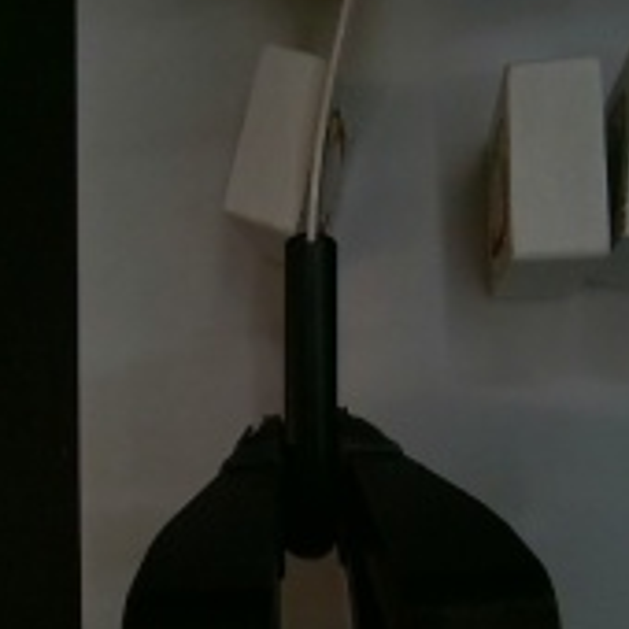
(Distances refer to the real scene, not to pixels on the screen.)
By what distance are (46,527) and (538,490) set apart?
162mm

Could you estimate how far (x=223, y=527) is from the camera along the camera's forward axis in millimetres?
88

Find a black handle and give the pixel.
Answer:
[316,271]

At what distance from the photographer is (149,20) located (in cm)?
22.8

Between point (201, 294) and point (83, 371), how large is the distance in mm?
49

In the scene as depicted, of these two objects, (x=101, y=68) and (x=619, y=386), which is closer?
(x=619, y=386)

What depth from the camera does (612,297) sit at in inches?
6.94

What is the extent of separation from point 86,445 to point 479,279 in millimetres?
139

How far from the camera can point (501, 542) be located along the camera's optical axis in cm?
8.2

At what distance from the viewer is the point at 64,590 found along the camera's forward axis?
0.191m

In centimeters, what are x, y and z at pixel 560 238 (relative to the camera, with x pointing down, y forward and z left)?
(-1.4, 14.6, -6.0)

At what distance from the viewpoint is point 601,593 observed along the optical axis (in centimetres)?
16.3

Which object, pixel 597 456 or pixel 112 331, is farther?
pixel 112 331

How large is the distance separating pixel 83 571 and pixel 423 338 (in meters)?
0.128

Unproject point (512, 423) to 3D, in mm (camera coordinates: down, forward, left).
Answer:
(24, 175, -59)

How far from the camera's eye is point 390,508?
9.1 cm

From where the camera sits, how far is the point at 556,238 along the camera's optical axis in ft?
0.480

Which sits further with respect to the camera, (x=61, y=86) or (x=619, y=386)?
(x=61, y=86)
